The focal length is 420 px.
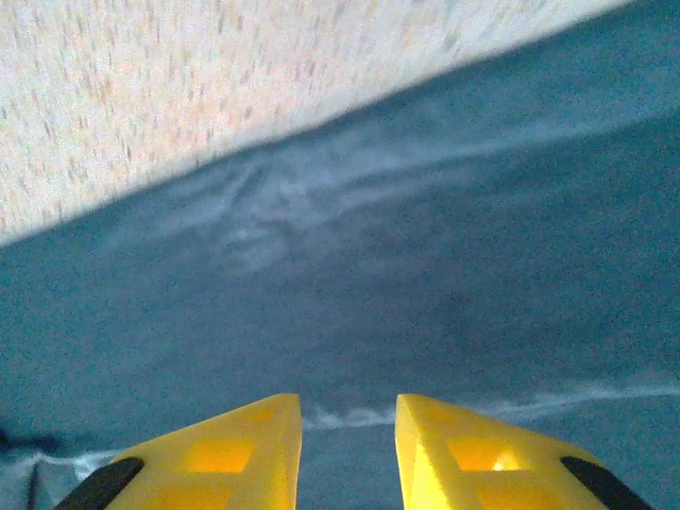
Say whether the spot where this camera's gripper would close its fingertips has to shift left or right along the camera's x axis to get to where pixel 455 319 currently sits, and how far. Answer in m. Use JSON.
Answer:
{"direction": "right", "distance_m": 0.042}

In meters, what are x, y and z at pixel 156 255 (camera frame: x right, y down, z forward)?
(-0.088, -0.002, 0.198)

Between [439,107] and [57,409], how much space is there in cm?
29.0

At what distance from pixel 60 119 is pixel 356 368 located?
0.587 feet

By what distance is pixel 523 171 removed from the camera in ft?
0.446

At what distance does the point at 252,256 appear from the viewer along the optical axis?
0.181 m

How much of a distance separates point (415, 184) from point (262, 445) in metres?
0.107

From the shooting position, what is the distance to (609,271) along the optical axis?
0.447 feet

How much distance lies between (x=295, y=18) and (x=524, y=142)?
89 mm

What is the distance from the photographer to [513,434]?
2.75 inches

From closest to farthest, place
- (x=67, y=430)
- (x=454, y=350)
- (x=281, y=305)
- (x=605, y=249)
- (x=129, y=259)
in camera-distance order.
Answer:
(x=605, y=249) → (x=454, y=350) → (x=281, y=305) → (x=129, y=259) → (x=67, y=430)

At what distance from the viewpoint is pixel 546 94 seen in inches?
5.01

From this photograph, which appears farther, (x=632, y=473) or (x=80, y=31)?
(x=80, y=31)

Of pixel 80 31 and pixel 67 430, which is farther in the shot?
pixel 67 430

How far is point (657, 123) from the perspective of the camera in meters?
0.120

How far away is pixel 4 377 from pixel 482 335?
305mm

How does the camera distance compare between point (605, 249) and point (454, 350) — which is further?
point (454, 350)

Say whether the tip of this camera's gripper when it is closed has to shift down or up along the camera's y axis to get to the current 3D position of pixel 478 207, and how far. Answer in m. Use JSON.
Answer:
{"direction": "up", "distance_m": 0.052}

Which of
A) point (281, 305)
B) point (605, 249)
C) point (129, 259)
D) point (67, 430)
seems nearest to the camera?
point (605, 249)

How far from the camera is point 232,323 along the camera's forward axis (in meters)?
0.196

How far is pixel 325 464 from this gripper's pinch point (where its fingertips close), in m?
0.129

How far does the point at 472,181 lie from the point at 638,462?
121 millimetres

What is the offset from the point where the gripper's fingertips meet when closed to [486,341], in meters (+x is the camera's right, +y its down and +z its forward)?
(0.054, -0.003, 0.065)

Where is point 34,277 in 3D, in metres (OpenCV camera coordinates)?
(-0.174, 0.011, 0.233)

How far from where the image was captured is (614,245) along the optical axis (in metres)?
0.134

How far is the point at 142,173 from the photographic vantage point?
0.187 metres

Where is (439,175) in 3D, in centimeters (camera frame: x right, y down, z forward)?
(3.4, -2.9, 14.5)
